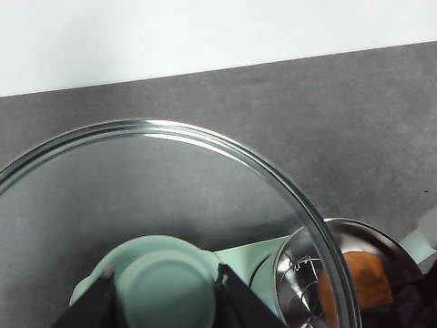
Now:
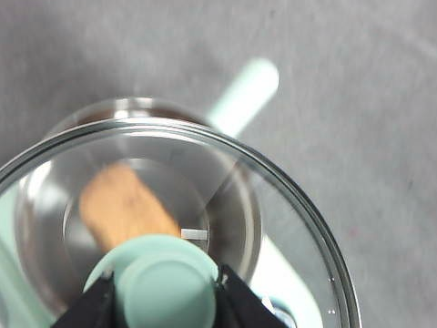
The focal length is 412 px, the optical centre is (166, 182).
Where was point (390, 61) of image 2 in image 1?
out of view
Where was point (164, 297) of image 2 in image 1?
moved
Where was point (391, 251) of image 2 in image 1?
out of view
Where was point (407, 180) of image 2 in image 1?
out of view
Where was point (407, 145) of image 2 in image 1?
out of view
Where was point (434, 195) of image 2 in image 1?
out of view
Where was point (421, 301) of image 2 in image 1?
out of view
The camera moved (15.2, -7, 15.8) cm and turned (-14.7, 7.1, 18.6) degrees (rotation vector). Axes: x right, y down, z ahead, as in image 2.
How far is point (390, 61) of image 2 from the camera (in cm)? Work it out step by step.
Match in image 1: out of view, so can't triangulate
Depth ~ 48.6 cm
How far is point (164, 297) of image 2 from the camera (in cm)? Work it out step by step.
Match in image 1: it moved, so can't triangulate
Depth ~ 10.6 cm
